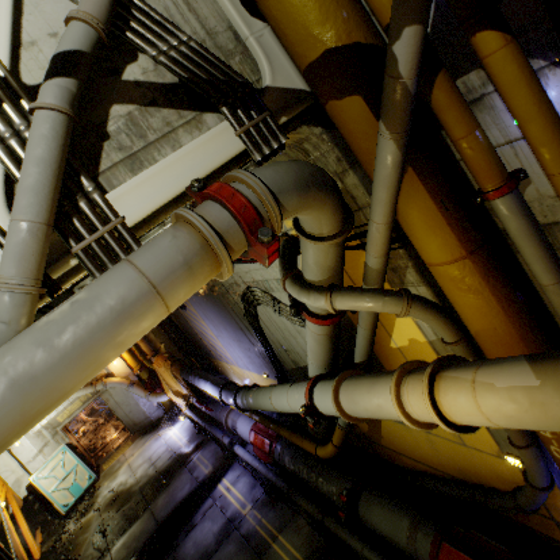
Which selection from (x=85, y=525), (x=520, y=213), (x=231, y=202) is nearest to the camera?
(x=231, y=202)

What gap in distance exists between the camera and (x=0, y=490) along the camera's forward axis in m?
17.3

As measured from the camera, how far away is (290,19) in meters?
3.36

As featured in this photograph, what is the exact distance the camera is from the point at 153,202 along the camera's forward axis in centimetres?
334

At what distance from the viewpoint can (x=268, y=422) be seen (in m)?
11.0

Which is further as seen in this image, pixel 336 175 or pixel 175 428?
pixel 175 428

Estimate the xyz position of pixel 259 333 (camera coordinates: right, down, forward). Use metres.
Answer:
(-0.48, 1.15, 10.27)

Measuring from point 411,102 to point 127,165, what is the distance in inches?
88.6

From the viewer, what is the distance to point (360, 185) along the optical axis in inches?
180

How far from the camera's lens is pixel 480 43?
277 centimetres

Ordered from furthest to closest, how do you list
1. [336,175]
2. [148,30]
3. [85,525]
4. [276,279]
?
1. [85,525]
2. [276,279]
3. [336,175]
4. [148,30]

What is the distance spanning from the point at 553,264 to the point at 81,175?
385 cm

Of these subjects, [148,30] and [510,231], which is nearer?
[148,30]

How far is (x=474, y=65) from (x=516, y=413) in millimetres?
2629

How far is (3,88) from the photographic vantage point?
2.87 metres

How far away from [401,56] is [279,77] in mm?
1489

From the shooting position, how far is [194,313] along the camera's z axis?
14.2m

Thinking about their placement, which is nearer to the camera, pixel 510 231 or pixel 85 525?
pixel 510 231

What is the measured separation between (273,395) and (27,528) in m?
14.4

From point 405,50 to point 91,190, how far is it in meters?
2.41

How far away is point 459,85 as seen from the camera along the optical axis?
3.50m

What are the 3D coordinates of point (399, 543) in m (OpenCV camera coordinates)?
(1.99, 4.29, 7.93)

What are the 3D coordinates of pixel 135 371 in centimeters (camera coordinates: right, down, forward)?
(-646, 393, 2011)
